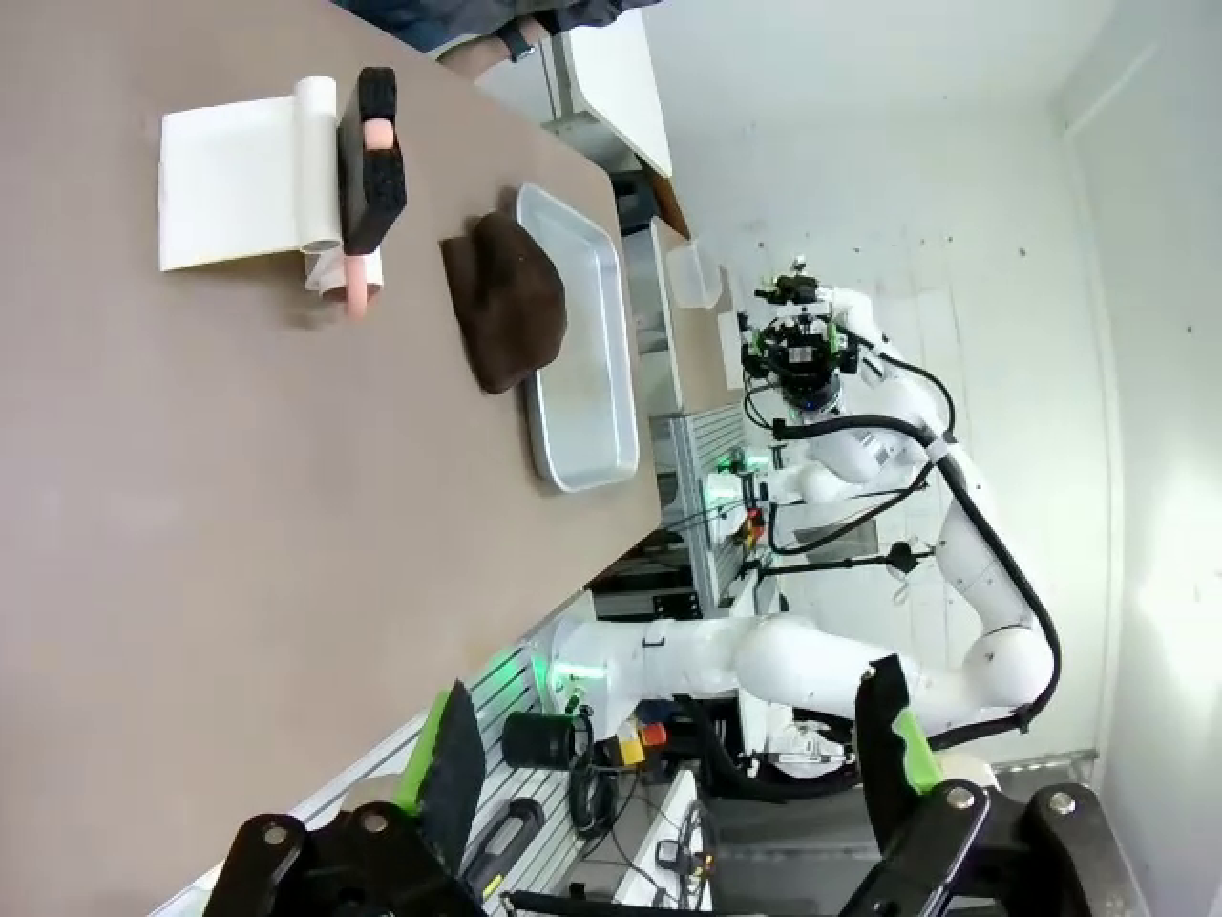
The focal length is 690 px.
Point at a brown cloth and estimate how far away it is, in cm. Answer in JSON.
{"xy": [506, 287], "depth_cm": 63.5}
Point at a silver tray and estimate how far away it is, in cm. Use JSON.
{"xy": [579, 400], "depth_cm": 88.0}
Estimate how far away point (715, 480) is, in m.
2.164
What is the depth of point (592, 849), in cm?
102.1
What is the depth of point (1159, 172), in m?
2.157
